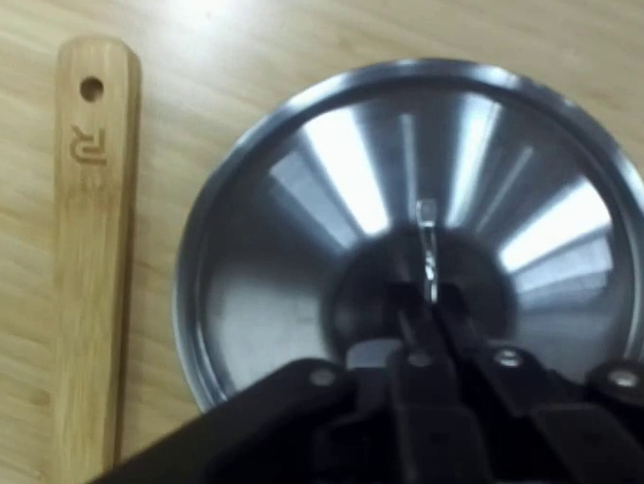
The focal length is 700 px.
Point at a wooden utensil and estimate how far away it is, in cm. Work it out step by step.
Location: (98, 63)
Opposite edges: (54, 266), (126, 267)
Apparent size = √((126 − 54)² + (267 − 266)²) = 72 px
Actual size ≈ 2.3 cm
Distance from the camera = focal length × actual size / apparent size = 700 × 2.3 / 72 = 22.4 cm
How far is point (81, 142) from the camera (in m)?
0.223
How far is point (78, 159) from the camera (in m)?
0.223
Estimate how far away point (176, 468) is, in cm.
9.6
